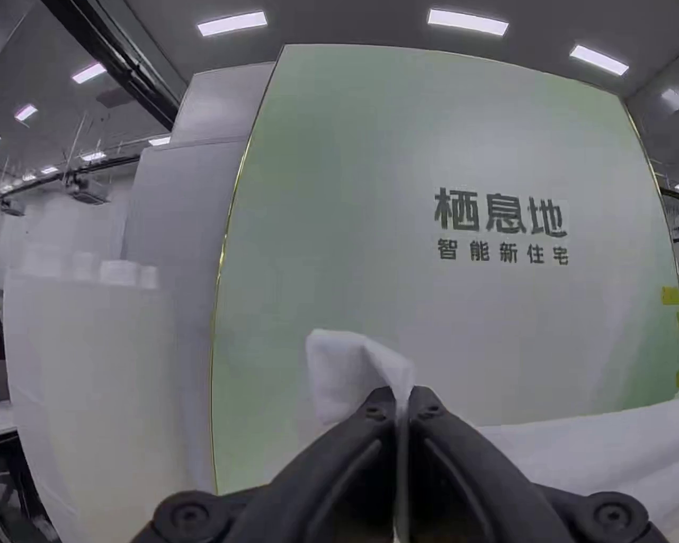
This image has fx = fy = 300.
1. So how far away from us is the point at [346, 321] in this picture?
(A) 21.9 inches
(B) 10.4 inches
(C) 45.9 inches
(D) 96.1 inches
(A)
2. I need to know which is nearer the camera, the point at [527, 412] or the point at [342, 441].
(A) the point at [342, 441]
(B) the point at [527, 412]
(A)
3. is the point at [371, 419] further away than 5.2 inches from cam
(A) Yes
(B) No
(B)
4. From the point at [527, 412], how far is the point at [300, 165]?
(A) 58.7 inches
(B) 6.2 inches
(C) 27.8 inches
(D) 13.2 inches
(C)
5. Estimate the distance between the camera and the point at [302, 223].
(A) 24.1 inches
(B) 46.8 inches
(C) 12.4 inches
(A)
6. Is the point at [300, 165] in excess of 10 inches from the lens?
(A) Yes
(B) No
(A)
